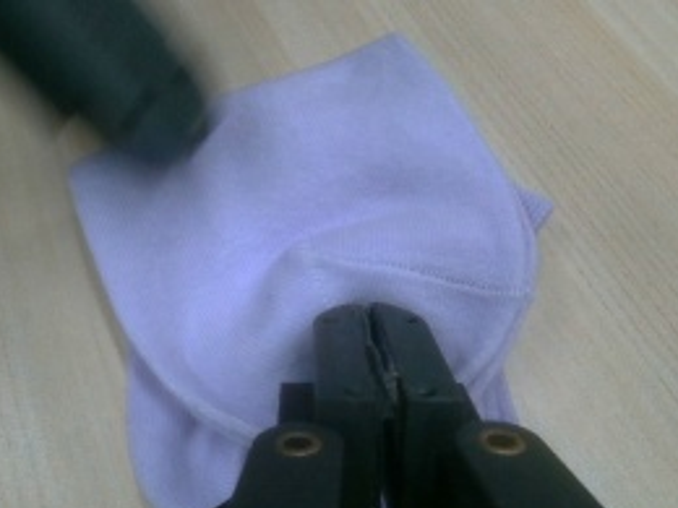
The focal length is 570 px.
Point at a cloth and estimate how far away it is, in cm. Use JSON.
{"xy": [335, 170], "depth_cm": 10.5}
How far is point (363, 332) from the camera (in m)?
0.088
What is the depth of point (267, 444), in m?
0.065
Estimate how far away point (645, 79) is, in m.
0.145
